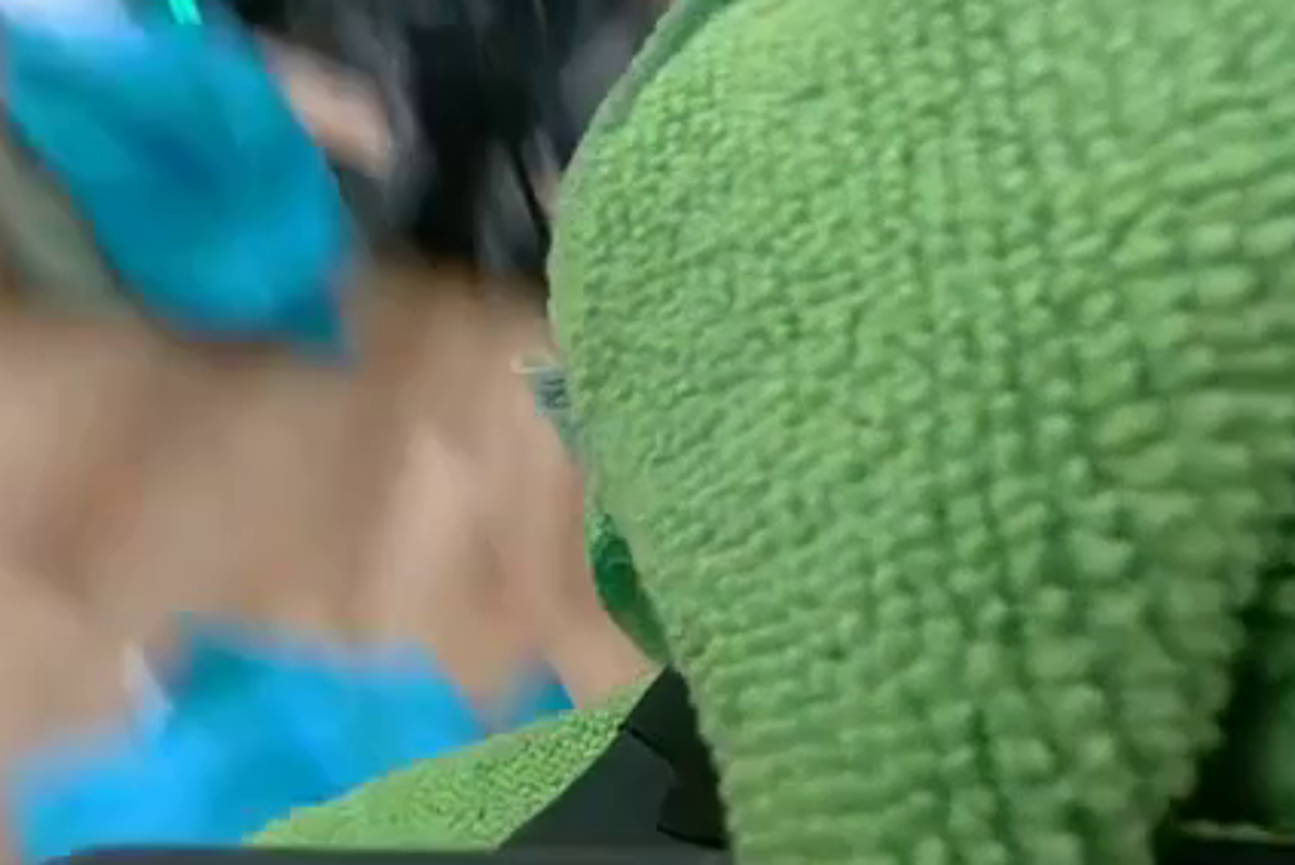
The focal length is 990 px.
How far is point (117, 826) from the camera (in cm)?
36.1
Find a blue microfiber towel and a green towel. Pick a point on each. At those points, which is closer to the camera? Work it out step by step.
Blue microfiber towel: at (285, 719), depth ≈ 41.1 cm
Green towel: at (1119, 420), depth ≈ 5.7 cm
Comparison: 5.7 < 41.1
Closer to the camera: green towel
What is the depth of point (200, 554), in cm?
50.1
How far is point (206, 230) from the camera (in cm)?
60.7
